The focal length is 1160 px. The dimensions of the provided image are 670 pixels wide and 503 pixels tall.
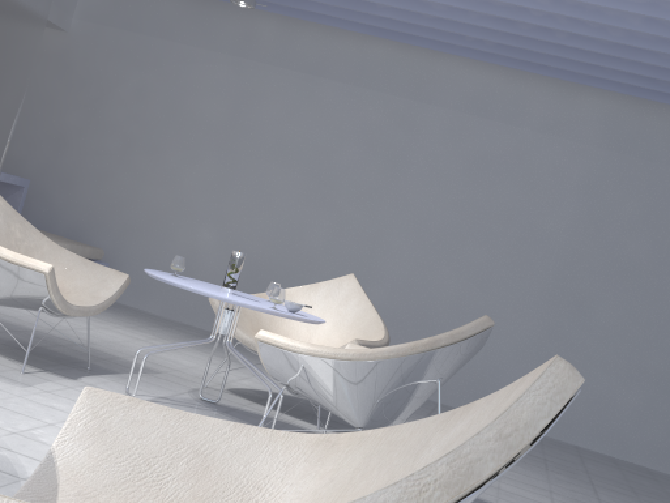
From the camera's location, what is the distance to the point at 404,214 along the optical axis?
29.0 feet

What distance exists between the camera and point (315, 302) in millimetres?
6259

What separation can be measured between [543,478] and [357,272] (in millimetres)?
2976

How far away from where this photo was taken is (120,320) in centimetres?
784

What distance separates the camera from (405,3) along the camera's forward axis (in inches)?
291

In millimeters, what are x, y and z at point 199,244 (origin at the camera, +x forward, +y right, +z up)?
(9070, -1070, 51)

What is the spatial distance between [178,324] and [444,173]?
2317 millimetres

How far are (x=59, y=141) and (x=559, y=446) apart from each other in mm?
4534

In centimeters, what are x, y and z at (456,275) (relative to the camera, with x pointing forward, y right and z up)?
(876, 89, -17)

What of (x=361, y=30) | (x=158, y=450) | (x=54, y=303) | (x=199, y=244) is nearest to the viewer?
(x=158, y=450)

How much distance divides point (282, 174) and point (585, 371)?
2676mm

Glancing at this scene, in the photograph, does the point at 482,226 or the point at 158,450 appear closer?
the point at 158,450

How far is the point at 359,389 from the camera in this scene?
4313 mm

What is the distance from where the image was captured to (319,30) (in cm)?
902

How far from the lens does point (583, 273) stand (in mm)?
8621

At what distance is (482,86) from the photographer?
8.80 m

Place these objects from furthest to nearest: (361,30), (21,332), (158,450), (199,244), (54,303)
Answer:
(199,244) → (361,30) → (21,332) → (54,303) → (158,450)

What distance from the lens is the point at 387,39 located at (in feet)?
29.3

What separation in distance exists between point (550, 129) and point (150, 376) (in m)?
4.22

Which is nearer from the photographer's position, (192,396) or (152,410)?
(152,410)

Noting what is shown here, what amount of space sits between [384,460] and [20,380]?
3024mm

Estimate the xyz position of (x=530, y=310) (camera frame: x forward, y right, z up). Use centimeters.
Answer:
(866, 142, -43)

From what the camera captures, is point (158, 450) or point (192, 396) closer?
point (158, 450)
